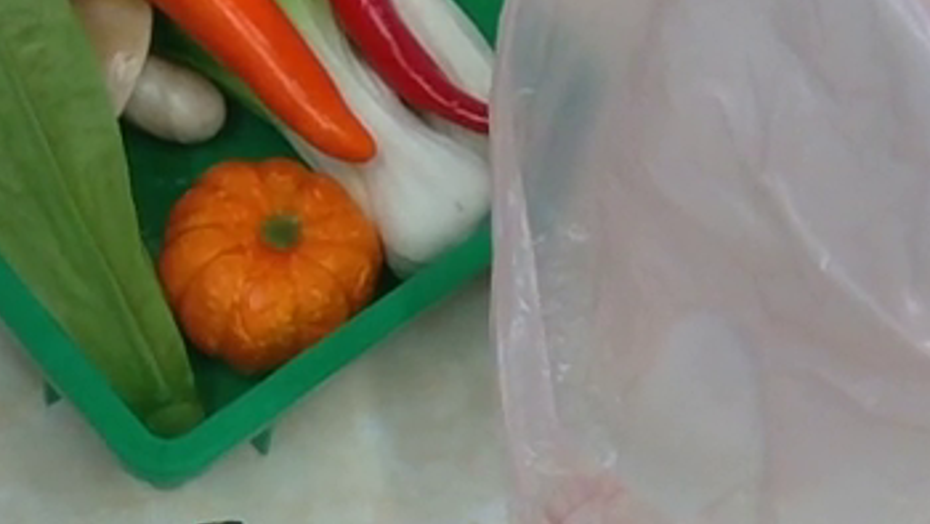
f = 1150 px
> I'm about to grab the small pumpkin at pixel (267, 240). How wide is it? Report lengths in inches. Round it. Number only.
3
